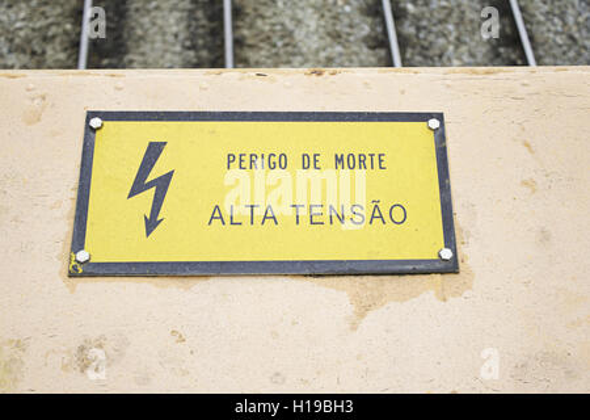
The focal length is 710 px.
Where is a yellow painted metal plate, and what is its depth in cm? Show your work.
Location: (264, 193)
Endpoints: (78, 198), (447, 193)
Size in the image = sqrt((447 - 78)^2 + (198 - 193)^2) = 369 px
Real size ≈ 39.5 cm
Distance from the camera = focal length * real size / size in the image = 710 * 39.5 / 369 = 76.0 cm
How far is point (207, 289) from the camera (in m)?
0.733
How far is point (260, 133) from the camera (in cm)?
77.4
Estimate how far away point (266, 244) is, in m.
0.738
